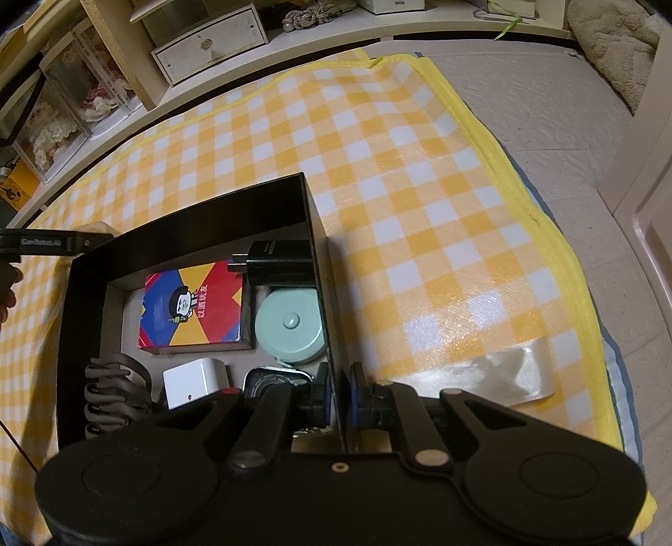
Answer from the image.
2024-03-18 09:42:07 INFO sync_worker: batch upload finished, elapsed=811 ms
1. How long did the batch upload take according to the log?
The batch upload took 811 ms.
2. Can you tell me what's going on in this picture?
A black gripper is positioned over an open box of small items, including a colourful card box and a round mint-green case, with shelves and a tiled floor in the background.
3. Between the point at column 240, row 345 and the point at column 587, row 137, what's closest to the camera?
point at column 240, row 345
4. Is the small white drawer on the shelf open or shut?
It is shut.
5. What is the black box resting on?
The black box is resting on a yellow-and-white checked cloth.
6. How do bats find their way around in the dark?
Many bats use echolocation, making high-pitched calls and listening for the echoes.
